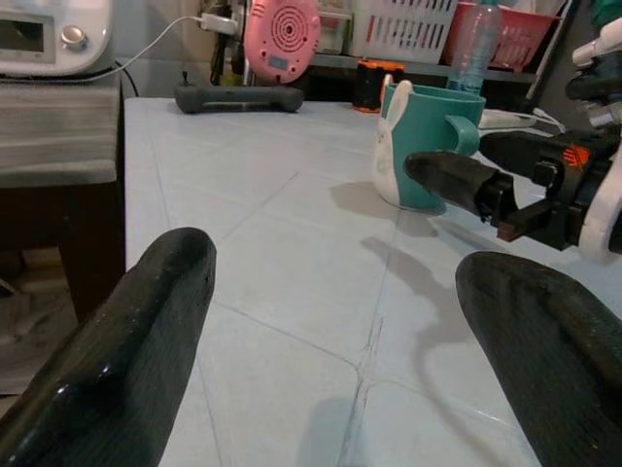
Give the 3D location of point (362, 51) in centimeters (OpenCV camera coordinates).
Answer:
(9.3, -36.3, 78.4)

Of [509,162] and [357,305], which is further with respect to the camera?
[509,162]

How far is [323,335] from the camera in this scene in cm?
19.5

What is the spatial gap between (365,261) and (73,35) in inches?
26.28

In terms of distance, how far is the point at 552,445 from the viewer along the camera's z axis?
70mm

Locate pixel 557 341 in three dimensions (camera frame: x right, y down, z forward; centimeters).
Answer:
(4.2, 1.9, 6.8)

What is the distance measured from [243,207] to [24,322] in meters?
0.78

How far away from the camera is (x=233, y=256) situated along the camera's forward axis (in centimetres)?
25.0

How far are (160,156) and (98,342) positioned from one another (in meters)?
0.39

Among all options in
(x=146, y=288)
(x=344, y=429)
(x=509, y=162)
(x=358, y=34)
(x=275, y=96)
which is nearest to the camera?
(x=146, y=288)

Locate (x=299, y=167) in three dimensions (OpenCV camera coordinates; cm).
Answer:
(-1.6, -6.9, 41.4)

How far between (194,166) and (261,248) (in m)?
0.17

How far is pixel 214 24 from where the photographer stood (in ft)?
2.46

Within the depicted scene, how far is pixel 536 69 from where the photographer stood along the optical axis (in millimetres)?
958

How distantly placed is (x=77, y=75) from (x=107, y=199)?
0.42 meters

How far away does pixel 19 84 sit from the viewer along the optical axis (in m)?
0.63

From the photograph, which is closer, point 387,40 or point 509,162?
point 509,162

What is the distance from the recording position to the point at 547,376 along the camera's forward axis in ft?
0.23

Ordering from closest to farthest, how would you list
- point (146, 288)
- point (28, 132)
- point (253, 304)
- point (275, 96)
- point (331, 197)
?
point (146, 288) → point (253, 304) → point (331, 197) → point (28, 132) → point (275, 96)

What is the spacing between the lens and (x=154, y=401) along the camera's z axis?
0.07m

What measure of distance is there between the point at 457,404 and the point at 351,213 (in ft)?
0.60

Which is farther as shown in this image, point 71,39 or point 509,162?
point 71,39

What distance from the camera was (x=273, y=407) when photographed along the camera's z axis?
6.09 inches
